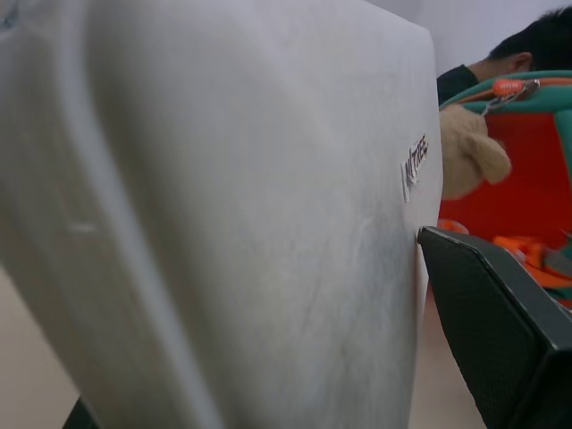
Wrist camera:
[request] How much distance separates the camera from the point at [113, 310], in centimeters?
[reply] Roughly 4.6 centimeters.
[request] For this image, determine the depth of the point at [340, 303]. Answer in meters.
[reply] 0.062 meters, roughly.
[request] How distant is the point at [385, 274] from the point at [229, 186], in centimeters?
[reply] Just about 4.6 centimeters.
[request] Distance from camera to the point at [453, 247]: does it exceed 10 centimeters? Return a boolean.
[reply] False
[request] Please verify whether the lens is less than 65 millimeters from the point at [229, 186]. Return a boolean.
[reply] True
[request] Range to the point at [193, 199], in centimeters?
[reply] The camera is 4.7 centimeters from the point at [193, 199].
